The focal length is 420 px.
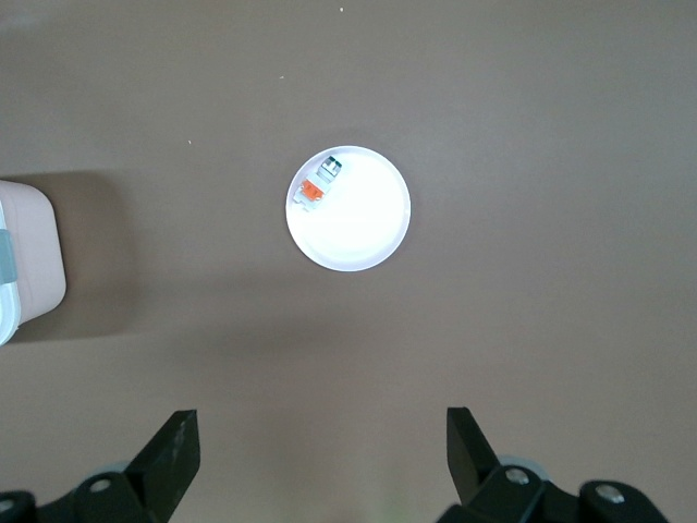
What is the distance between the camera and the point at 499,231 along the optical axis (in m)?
0.64

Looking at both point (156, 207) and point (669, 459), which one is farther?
point (669, 459)

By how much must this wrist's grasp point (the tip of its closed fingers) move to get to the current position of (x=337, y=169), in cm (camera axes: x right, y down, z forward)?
(-1.0, -19.5, 44.6)

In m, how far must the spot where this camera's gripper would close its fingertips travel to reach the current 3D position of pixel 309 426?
0.56

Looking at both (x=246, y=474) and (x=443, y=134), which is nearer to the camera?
(x=443, y=134)

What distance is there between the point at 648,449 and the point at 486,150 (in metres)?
0.56

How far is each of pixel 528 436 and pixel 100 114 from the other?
2.746 ft

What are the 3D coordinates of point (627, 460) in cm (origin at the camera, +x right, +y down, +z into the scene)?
(45.8, 32.6, 69.1)

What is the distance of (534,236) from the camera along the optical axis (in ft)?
2.12

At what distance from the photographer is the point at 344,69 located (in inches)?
24.24

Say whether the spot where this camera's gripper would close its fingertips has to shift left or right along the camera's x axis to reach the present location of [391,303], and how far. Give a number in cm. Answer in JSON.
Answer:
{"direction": "right", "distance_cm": 7.4}

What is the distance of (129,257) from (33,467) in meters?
0.40

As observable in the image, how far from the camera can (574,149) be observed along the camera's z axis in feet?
2.06

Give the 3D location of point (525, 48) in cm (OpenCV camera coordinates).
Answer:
(25.5, -31.4, 61.1)

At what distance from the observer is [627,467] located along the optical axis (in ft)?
2.27

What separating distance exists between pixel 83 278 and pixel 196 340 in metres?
0.20

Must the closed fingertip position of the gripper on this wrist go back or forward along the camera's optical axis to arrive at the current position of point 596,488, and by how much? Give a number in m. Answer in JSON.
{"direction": "back", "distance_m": 0.066}

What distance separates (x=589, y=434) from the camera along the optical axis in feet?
2.25

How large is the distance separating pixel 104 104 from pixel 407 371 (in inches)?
24.25

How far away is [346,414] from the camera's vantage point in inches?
26.82

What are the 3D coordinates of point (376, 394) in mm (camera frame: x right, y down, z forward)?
(40, 212, 677)

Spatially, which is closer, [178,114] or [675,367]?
[178,114]

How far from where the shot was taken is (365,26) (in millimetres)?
608

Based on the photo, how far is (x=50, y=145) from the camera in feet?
2.06

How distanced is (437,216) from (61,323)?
61.4 centimetres
